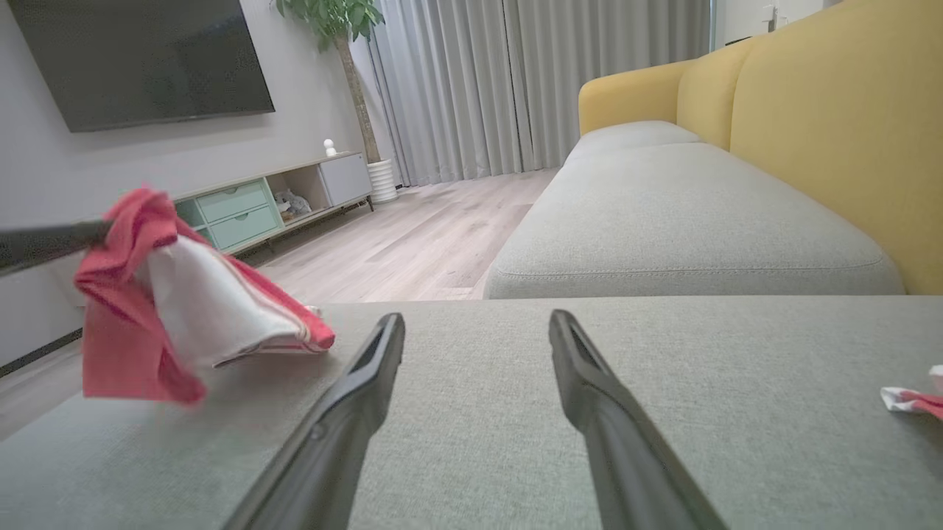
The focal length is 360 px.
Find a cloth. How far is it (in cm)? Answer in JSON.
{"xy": [185, 311], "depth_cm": 25.2}
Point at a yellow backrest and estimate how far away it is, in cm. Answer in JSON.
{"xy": [836, 124], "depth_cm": 60.0}
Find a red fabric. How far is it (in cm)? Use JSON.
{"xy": [132, 370], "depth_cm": 24.1}
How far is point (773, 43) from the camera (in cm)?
91.5
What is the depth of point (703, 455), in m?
0.186
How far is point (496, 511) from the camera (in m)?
0.181
